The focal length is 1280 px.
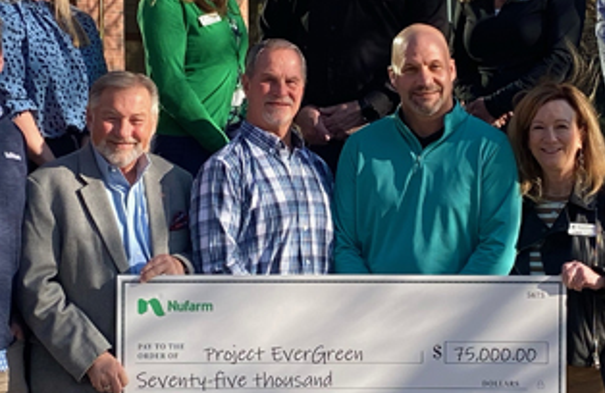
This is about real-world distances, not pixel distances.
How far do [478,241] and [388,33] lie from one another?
1.16 meters

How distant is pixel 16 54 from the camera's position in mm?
4686

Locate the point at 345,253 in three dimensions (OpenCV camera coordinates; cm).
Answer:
(15, 20, 452)

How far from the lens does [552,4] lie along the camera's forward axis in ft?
17.0

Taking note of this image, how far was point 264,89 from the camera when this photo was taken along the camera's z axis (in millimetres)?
4398

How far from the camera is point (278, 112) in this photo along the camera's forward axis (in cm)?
440

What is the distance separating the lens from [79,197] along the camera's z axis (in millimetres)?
4290

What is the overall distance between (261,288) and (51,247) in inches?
28.2

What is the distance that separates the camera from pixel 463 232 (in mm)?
4484

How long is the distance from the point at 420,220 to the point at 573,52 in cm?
118

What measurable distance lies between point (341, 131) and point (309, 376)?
3.73 feet

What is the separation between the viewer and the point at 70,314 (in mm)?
4211

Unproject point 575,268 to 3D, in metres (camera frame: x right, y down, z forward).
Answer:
(0.91, 0.24, 4.36)

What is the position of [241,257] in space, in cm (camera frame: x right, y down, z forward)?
(-21, 21, 440)

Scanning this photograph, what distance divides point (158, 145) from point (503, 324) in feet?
5.12

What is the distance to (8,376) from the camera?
4.23 m

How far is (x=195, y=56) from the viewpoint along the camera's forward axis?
508 cm

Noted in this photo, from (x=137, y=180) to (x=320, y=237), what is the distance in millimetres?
663
